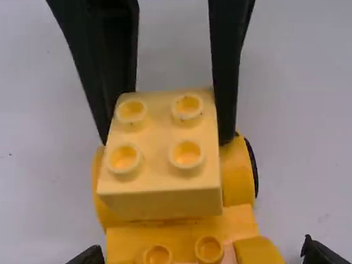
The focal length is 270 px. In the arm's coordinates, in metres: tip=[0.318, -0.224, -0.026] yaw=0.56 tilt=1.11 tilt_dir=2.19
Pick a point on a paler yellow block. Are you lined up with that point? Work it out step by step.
Paler yellow block: pixel (162, 157)
Where the gripper would land, going straight down: (203, 257)
Gap right in the image ≈ -0.008 m
Gap up in the image ≈ 0.016 m
Image right, in the arm's axes = (cos(yaw), sin(yaw)) = (cos(0.56), sin(0.56)) = (0.847, 0.531)
Image up, in the arm's axes = (-sin(yaw), cos(yaw)) = (-0.531, 0.847)
Move = gap right × image right + gap up × image up = -0.008 × (0.847, 0.531) + 0.016 × (-0.531, 0.847) = (-0.015, 0.009) m
New position = tip + move = (0.318, -0.224) + (-0.015, 0.009) = (0.303, -0.215) m
Length of the move = √((-0.015)² + 0.009²) = 0.017 m
Lined up (within 0.02 m)? 0.017 < 0.02, so yes
